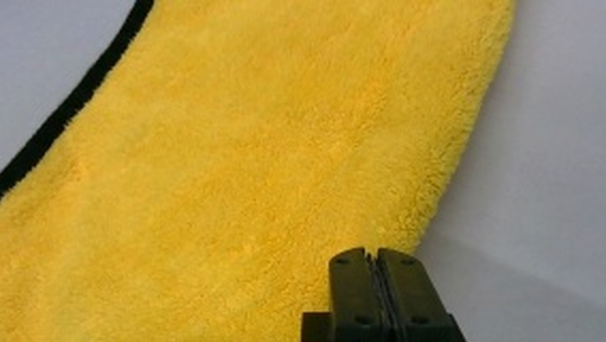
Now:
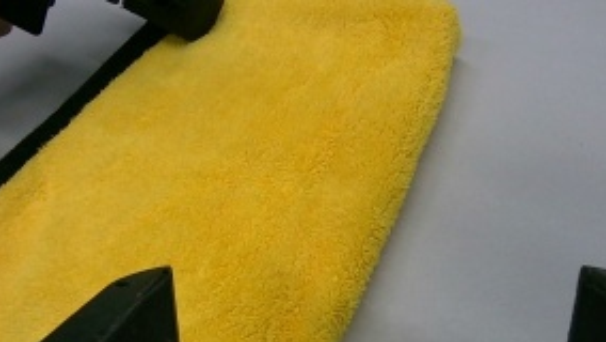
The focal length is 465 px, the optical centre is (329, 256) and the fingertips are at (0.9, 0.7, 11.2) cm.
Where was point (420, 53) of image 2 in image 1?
out of view
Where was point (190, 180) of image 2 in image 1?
[230, 149]
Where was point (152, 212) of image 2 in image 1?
[192, 187]
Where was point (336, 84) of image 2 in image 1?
[382, 28]
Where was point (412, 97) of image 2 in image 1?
[472, 29]
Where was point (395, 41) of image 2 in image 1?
out of view
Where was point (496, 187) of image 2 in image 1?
[582, 124]
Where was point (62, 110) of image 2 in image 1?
[86, 82]
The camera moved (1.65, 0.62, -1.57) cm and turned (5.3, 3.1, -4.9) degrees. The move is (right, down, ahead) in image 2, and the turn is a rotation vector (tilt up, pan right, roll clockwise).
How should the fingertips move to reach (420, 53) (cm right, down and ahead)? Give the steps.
Match in image 1: out of view, so can't triangulate
Estimated depth ≈ 17.7 cm
Right of the camera = (x − centre x) × depth ÷ focal length = (420 − 329) × 17.7 ÷ 465 = 3.5 cm
Down from the camera = (y − centre y) × depth ÷ focal length = (53 − 256) × 17.7 ÷ 465 = -7.7 cm
Offset = (right, down, depth) − fingertips = (3.5, -7.7, 17.7) − (0.9, 0.7, 11.2) = (2.6, -8.4, 6.5) cm
Between the fingers? no
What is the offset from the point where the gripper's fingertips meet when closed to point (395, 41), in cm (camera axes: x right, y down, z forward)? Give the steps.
Match in image 1: out of view, so can't triangulate
Estimated depth ≈ 18.4 cm
Right of the camera = (x − centre x) × depth ÷ focal length = (395 − 329) × 18.4 ÷ 465 = 2.6 cm
Down from the camera = (y − centre y) × depth ÷ focal length = (41 − 256) × 18.4 ÷ 465 = -8.5 cm
Offset = (right, down, depth) − fingertips = (2.6, -8.5, 18.4) − (0.9, 0.7, 11.2) = (1.7, -9.2, 7.2) cm
Between the fingers? no
